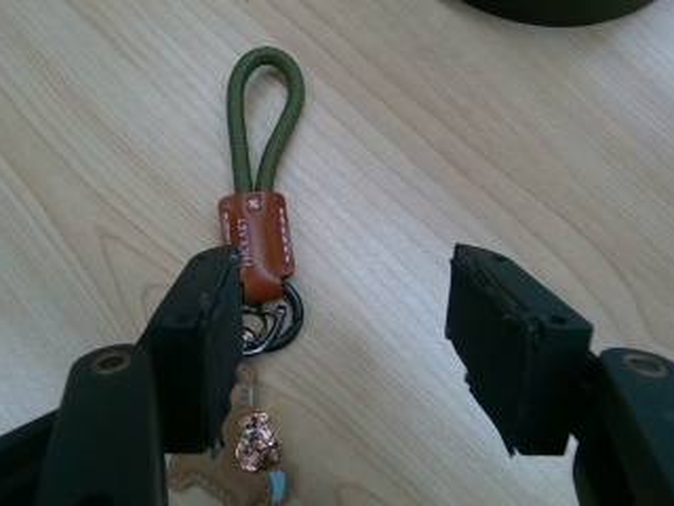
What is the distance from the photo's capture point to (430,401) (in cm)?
16.5

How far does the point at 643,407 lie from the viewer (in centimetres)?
6.1

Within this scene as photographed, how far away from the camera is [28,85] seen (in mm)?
186

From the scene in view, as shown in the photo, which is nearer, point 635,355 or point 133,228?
point 635,355

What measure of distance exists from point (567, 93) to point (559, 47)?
2.3 centimetres

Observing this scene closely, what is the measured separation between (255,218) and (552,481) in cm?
13.9

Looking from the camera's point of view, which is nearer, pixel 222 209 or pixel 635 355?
pixel 635 355

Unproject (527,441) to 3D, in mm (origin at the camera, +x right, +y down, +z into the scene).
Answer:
(31, 31, 77)

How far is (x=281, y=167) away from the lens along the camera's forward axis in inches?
7.23

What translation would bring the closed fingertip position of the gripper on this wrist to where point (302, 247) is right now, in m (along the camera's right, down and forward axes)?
(-0.015, -0.011, 0.063)

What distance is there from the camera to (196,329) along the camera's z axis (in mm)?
70

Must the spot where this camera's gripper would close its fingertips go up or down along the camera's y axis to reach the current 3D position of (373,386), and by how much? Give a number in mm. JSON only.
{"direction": "down", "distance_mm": 39}

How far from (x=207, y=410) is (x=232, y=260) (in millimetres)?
31

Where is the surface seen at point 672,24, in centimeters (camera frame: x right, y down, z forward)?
(14.8, -10.1, 21.1)

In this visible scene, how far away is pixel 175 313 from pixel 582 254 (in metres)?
0.16

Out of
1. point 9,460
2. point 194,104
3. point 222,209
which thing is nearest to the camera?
point 9,460

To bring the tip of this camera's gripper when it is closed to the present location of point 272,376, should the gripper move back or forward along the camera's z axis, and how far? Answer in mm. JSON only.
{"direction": "forward", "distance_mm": 51}

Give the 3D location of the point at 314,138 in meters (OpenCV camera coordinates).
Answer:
(-0.009, -0.047, 0.188)

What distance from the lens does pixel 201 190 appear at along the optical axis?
179 millimetres

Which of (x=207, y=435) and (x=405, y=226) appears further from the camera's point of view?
(x=405, y=226)

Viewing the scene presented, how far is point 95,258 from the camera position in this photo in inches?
6.69

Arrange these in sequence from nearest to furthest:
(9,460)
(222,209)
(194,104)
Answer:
(9,460) < (222,209) < (194,104)

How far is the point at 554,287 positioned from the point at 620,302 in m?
0.03

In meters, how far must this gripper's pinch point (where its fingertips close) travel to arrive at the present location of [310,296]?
0.06

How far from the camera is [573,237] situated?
0.18 metres

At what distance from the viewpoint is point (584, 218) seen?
0.611ft

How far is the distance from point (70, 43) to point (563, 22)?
0.22m
